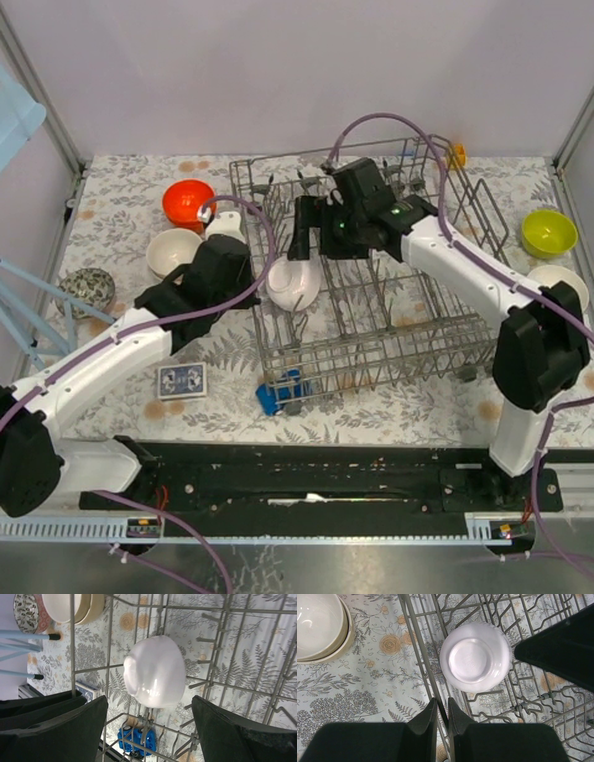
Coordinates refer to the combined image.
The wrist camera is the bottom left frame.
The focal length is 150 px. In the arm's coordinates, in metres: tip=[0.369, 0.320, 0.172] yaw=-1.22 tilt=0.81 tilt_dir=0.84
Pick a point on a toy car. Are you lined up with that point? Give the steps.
Toy car: pixel (136, 738)
Where the gripper would land, going straight down: (165, 688)
Gap right in the image: about -0.110 m
Gap up in the image: about -0.152 m
Image right, in the arm's axes = (cos(yaw), sin(yaw)) = (cos(-1.22), sin(-1.22)) = (0.344, -0.939)
Image up, in the arm's axes = (-sin(yaw), cos(yaw)) = (0.939, 0.344)
Move = gap right * image right + gap up * image up = -0.110 * (0.344, -0.939) + (-0.152) * (0.939, 0.344) = (-0.181, 0.051) m
New position = tip + move = (0.369, 0.320) + (-0.181, 0.051) = (0.188, 0.371) m
Distance to move = sqrt((-0.181)^2 + 0.051^2) = 0.188 m
Lined up (within 0.02 m)? 0.188 >= 0.02, so no
